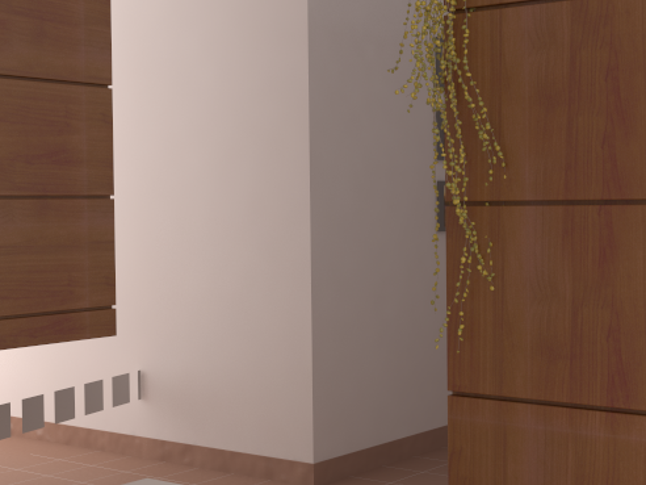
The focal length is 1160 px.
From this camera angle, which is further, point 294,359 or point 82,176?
point 294,359

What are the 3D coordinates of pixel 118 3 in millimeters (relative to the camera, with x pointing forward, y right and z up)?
(5684, -972, 1146)

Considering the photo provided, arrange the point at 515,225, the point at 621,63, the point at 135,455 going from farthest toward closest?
the point at 135,455 > the point at 515,225 > the point at 621,63

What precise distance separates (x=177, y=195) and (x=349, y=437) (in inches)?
53.9

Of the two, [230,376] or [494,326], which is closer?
[494,326]

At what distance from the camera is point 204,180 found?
535cm

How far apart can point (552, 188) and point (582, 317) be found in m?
0.26

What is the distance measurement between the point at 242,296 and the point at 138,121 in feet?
3.42

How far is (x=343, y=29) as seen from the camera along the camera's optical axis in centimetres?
511

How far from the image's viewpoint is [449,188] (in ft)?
7.66

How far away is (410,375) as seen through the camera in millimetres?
5515

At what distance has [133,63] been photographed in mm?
5632

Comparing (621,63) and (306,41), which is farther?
(306,41)

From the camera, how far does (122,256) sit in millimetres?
5725

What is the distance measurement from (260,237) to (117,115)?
109cm

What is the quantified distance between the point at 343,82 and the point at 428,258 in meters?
1.02

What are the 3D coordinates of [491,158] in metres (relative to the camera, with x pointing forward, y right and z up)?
(2.36, 0.35, 0.17)

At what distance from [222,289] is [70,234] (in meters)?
1.79

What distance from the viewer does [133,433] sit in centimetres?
572

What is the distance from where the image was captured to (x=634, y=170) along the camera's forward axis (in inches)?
84.9

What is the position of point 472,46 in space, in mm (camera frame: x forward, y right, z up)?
(2385, 308, 404)

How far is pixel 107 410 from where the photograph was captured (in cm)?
584

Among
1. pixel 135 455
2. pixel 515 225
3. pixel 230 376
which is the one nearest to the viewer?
pixel 515 225
